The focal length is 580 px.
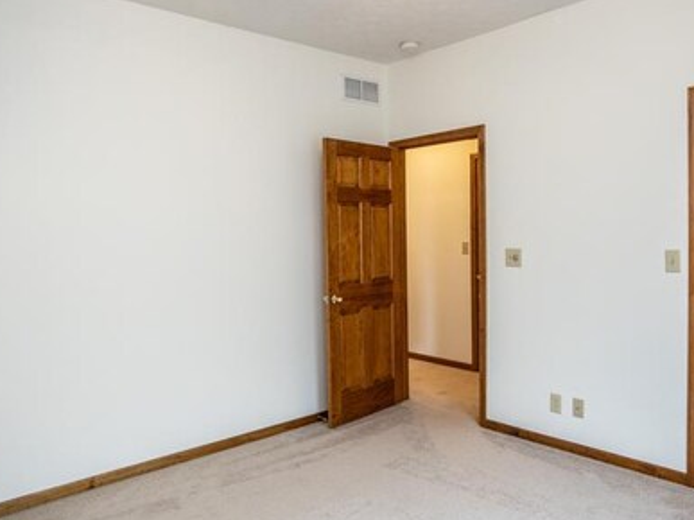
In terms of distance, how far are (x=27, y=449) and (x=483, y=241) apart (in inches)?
115

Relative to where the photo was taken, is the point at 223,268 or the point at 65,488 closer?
the point at 65,488

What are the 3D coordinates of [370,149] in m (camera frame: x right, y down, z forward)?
(0.18, -0.81, 4.26)

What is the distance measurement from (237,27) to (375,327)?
7.48 feet

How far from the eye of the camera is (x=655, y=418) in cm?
310

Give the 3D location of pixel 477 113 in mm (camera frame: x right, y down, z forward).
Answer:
(895, -997, 3905)

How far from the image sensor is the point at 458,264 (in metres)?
5.66

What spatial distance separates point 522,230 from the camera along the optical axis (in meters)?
3.69

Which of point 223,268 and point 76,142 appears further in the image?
point 223,268

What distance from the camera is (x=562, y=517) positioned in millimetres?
2723

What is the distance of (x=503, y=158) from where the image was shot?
12.4ft

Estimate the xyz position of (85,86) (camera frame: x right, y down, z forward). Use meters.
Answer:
(-1.40, -0.93, 3.19)

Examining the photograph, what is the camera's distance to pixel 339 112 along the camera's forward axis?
4.34 metres

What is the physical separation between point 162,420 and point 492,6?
313cm

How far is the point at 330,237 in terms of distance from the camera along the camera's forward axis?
4012 millimetres

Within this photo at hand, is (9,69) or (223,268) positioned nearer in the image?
(9,69)

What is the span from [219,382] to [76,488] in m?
0.96

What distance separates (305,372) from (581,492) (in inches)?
78.8

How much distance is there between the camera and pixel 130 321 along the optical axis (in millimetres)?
3386

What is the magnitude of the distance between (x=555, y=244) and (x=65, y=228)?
9.14 ft

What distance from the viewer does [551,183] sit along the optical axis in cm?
351
